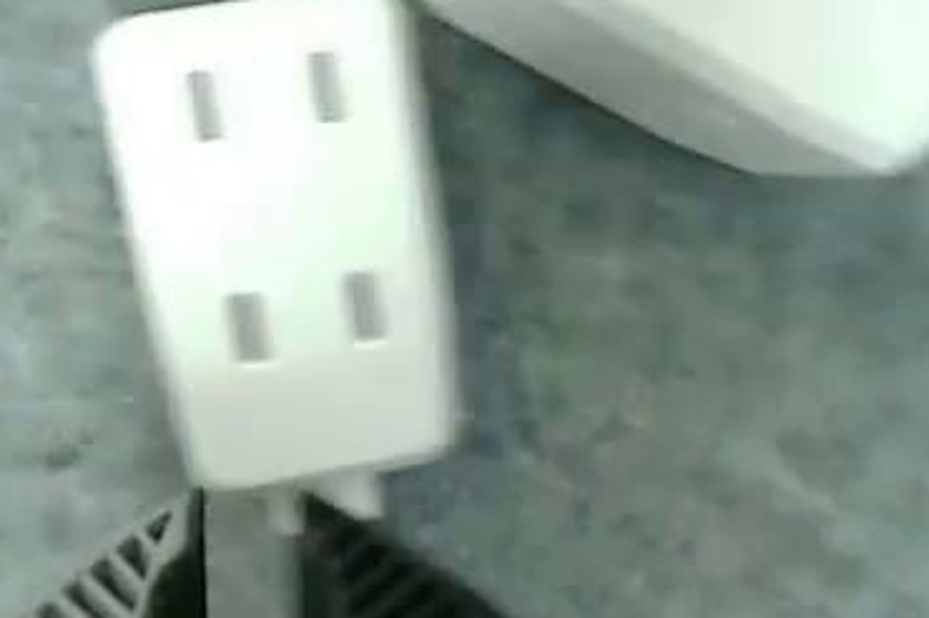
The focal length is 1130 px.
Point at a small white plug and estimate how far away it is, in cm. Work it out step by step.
Location: (264, 119)
Opposite edges: (140, 284), (442, 234)
Apparent span = sqrt((442 - 140)^2 + (284 - 234)^2) = 306 px
Actual span: about 3.2 cm
Distance = focal length * actual span / apparent span = 1130 * 3.2 / 306 = 11.8 cm
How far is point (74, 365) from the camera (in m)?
0.131
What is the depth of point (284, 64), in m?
0.114
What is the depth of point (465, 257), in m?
0.136
